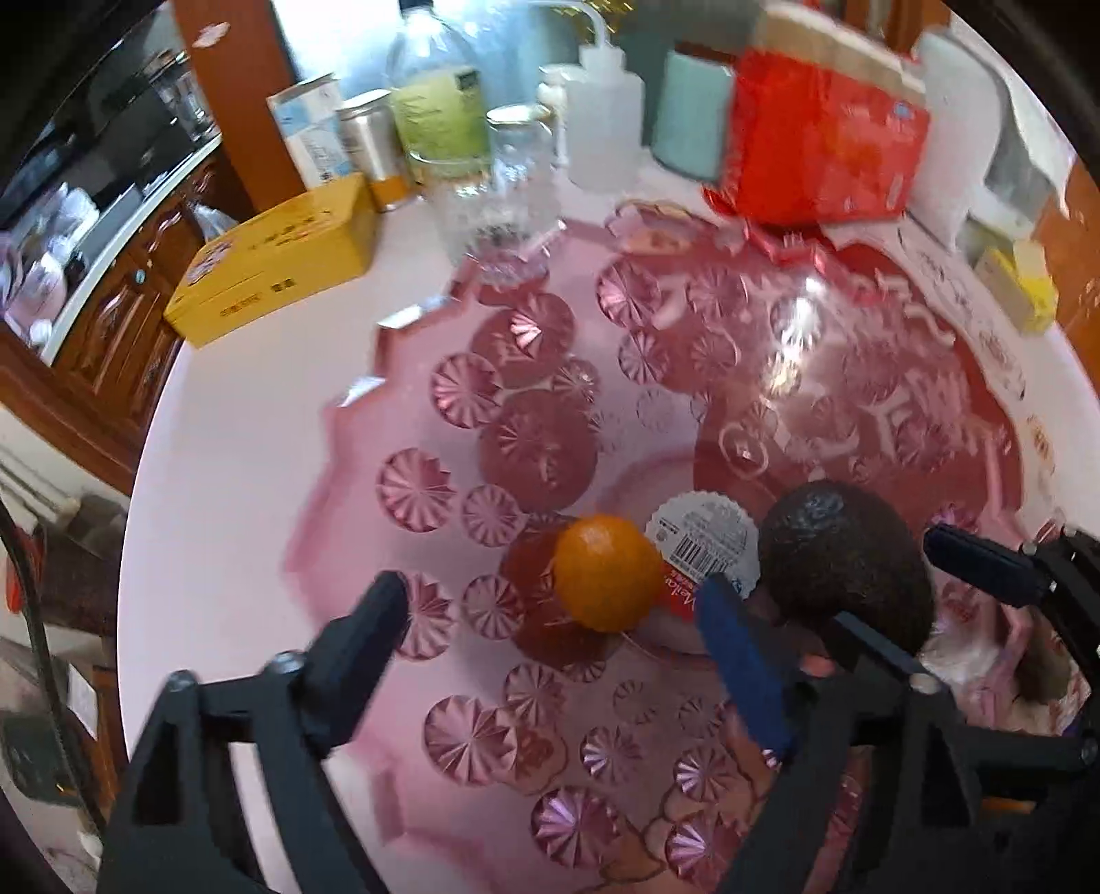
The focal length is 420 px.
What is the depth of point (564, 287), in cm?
17.1
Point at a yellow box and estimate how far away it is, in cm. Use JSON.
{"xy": [315, 240], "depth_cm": 22.9}
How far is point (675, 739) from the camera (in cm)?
12.3
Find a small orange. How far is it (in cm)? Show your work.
Location: (609, 572)
Edges: (567, 611), (644, 534)
Span in the image = sqrt((644 - 567)**2 + (611 - 534)**2) = 109 px
Actual span ~ 3.7 cm
Depth = focal length * actual span / span in the image = 420 * 3.7 / 109 = 14.3 cm
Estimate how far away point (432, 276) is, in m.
0.259
